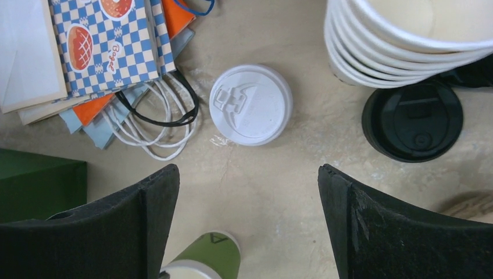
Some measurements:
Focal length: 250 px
What width must the gripper clear to close on the white lid at (250, 102) in millimetres?
Answer: 88mm
How far away does the cup at (209, 258) sit from the point where this was shot in millimetres?
Answer: 270mm
What's the distance to the white lid at (250, 102) from the camera position in millimetres?
Answer: 267mm
